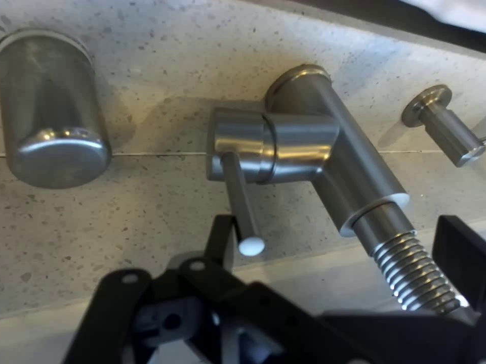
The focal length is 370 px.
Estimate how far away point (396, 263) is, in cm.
20.2
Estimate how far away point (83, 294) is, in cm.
19.7
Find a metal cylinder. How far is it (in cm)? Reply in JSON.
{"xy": [55, 110], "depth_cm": 16.0}
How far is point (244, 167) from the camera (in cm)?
20.7
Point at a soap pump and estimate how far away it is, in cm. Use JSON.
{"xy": [450, 131], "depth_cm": 34.1}
